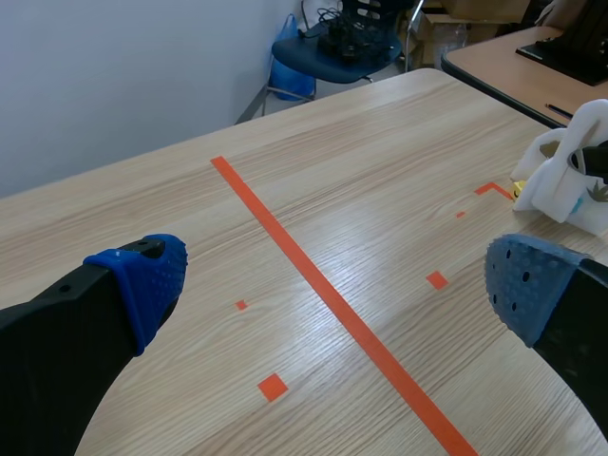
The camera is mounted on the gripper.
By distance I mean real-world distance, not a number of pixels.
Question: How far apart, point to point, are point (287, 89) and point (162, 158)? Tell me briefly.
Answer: Looks like 164.5 cm.

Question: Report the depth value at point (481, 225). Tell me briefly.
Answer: Close to 48.4 cm.

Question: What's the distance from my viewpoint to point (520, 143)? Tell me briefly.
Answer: 61.9 cm, roughly.

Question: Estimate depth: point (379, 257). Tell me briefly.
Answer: Somewhere near 43.9 cm.

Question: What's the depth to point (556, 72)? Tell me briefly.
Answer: Roughly 80.6 cm from the viewpoint.

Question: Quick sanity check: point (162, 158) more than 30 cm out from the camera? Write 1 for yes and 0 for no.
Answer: 1

